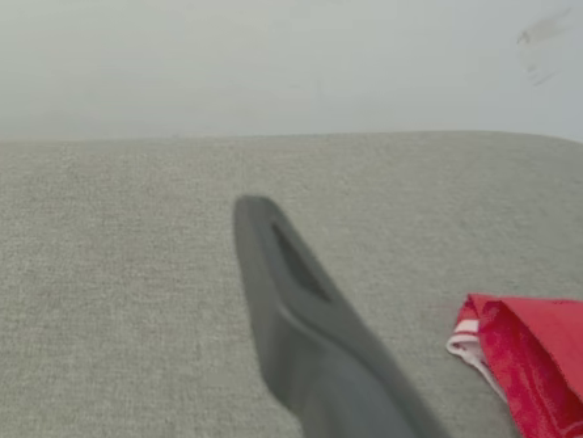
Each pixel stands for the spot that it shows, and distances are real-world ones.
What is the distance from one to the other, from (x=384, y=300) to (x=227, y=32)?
384mm

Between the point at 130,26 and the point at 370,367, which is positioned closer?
the point at 370,367

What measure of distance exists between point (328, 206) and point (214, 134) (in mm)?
309

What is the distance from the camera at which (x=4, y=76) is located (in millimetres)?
621

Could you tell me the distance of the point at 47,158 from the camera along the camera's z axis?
0.452 m

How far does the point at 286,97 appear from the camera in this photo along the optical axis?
2.273 ft

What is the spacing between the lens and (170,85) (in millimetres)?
662

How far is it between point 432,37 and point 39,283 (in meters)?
0.497

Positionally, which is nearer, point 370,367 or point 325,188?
point 370,367

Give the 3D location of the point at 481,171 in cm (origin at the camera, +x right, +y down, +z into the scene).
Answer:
(12.5, -3.4, 49.5)

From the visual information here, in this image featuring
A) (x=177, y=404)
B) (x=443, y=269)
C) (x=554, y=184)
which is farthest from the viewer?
(x=554, y=184)

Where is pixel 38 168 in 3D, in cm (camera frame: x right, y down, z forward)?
(-17.8, -3.6, 43.6)

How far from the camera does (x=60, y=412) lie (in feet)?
0.857

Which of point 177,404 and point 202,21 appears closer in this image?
point 177,404

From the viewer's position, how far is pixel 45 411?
26.1cm

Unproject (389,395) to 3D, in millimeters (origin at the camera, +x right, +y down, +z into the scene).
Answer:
(10, 20, 79)

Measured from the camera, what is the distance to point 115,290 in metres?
0.327

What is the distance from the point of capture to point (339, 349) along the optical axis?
0.084m

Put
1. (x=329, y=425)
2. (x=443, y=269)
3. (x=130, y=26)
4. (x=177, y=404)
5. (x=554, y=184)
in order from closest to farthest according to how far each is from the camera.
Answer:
(x=329, y=425)
(x=177, y=404)
(x=443, y=269)
(x=554, y=184)
(x=130, y=26)

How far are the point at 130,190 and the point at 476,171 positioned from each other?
0.239m

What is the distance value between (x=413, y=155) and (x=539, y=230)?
0.105 metres

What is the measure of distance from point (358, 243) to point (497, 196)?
11.8cm

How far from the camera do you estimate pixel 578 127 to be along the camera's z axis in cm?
76.9
